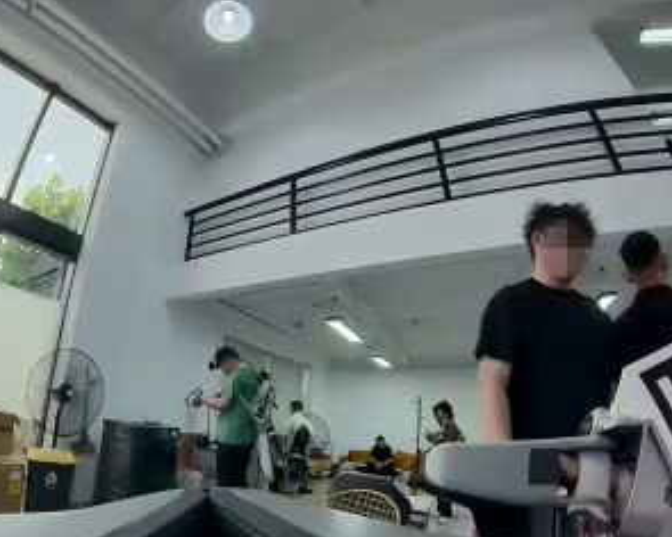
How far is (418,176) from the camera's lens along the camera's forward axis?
3.42 m

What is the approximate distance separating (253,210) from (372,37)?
2640 millimetres

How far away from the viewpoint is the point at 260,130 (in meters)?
4.44

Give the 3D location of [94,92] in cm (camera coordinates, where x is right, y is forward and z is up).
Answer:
(-254.3, 314.7, 218.5)

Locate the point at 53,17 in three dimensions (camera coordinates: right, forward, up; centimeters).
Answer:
(-253.5, 240.0, 279.3)

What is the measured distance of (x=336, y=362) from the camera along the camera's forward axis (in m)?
7.56

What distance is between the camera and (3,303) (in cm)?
205.1

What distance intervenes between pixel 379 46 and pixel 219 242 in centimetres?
306.3

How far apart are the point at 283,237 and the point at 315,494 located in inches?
164.19

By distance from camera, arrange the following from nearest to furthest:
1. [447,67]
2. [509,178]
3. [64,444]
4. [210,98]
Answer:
[64,444]
[509,178]
[447,67]
[210,98]

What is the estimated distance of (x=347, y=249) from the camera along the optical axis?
314.4 centimetres

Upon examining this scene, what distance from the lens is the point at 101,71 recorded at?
3.14m

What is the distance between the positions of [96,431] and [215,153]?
3.93 meters

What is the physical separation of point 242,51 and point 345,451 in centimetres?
726.3

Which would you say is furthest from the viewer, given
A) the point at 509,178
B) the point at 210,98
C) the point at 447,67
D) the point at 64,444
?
the point at 210,98

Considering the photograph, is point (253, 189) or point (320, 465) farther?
point (320, 465)

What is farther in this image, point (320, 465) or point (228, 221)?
point (320, 465)

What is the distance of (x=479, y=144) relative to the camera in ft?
10.78

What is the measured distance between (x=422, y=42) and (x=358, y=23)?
845 millimetres

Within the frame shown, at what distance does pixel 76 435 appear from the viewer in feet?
7.12

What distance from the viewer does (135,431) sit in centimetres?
225.6

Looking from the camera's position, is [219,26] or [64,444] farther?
[219,26]

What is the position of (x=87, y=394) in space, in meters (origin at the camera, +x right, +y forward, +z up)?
(-2.157, 2.371, -1.120)
